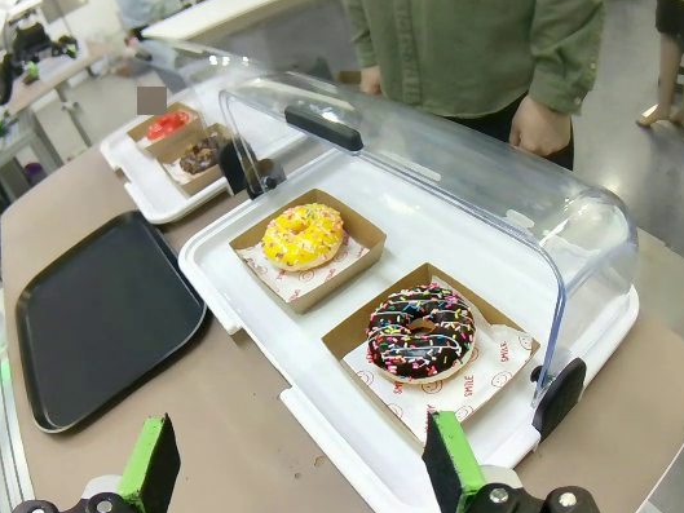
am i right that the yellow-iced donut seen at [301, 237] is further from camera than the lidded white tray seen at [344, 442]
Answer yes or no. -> Yes
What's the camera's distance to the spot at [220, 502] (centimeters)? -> 35.3
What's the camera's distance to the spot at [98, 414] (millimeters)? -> 447
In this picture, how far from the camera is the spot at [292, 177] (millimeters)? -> 608
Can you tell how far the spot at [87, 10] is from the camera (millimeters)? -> 3431
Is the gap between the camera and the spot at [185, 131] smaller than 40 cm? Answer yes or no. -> No
